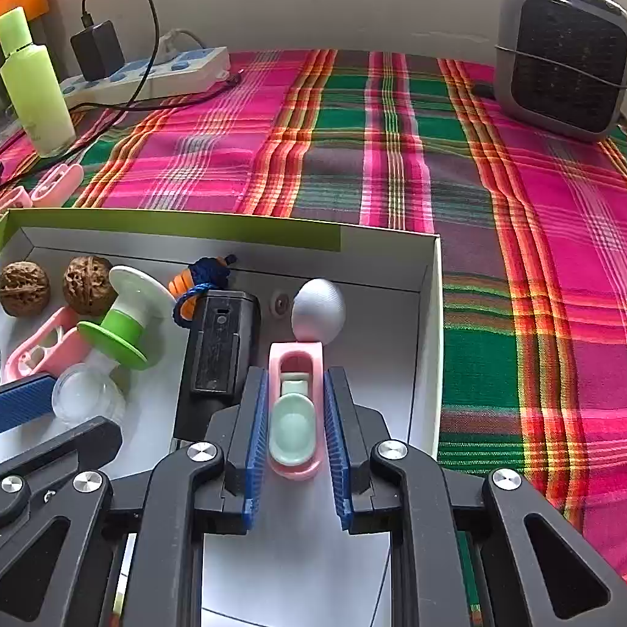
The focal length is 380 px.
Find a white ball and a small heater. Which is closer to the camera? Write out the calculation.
White ball: pixel (319, 303), depth ≈ 13.0 cm
Small heater: pixel (563, 39), depth ≈ 17.5 cm
Comparison: 13.0 < 17.5
Answer: white ball
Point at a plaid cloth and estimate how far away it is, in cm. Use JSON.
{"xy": [597, 367], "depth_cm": 12.3}
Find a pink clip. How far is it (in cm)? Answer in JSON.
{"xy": [55, 348], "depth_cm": 13.8}
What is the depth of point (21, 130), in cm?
38.0
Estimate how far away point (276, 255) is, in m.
0.16
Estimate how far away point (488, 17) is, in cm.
33.6
